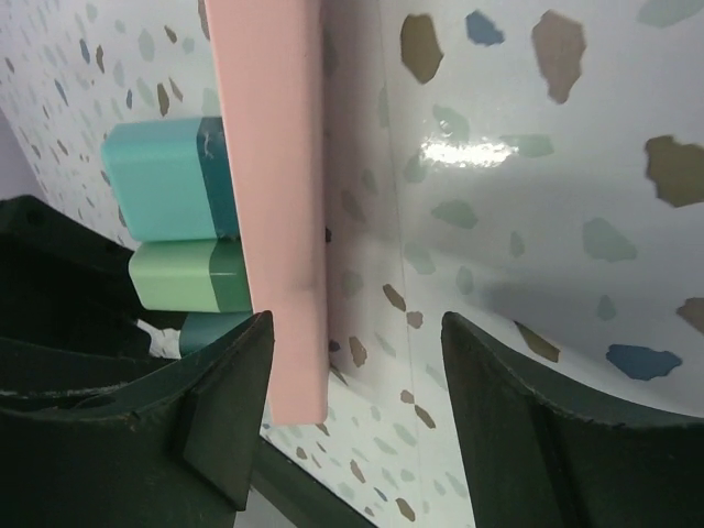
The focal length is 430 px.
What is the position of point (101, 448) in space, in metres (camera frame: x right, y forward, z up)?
(-0.031, 0.051, -0.021)

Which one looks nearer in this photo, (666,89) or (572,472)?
(572,472)

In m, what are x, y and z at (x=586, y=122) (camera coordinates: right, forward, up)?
(0.057, 0.107, 0.037)

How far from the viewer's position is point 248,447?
0.122m

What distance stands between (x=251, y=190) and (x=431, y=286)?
0.076 metres

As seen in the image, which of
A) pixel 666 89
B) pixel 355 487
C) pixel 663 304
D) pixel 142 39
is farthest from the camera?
pixel 355 487

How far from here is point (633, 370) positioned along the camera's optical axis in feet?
0.421

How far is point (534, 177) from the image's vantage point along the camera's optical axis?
0.123 meters

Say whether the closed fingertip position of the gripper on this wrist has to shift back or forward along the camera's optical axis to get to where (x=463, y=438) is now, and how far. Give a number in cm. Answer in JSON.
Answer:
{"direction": "back", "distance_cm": 2.5}

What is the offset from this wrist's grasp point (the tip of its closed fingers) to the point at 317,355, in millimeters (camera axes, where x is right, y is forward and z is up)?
(-17, 37, -19)

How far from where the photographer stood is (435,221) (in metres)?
0.154

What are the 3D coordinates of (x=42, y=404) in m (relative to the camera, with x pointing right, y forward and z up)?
(-0.122, 0.164, -0.051)

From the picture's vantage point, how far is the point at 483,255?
0.146m

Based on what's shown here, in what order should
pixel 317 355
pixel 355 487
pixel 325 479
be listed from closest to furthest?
1. pixel 317 355
2. pixel 355 487
3. pixel 325 479

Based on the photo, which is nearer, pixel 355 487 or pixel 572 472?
pixel 572 472

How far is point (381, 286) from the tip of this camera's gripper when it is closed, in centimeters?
4.3

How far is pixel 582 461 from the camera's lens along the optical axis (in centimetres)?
6.1

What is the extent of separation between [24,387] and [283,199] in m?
0.119

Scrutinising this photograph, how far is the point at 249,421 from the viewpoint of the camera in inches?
4.78

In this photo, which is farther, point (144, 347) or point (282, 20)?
point (144, 347)

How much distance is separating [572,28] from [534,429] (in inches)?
3.57

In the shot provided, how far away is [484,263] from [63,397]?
16.7cm

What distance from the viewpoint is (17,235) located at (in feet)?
0.565

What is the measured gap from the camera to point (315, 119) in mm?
131

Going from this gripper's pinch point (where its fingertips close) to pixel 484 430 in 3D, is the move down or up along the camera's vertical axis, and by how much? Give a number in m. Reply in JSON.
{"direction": "down", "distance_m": 0.021}

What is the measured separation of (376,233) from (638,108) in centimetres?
9.9
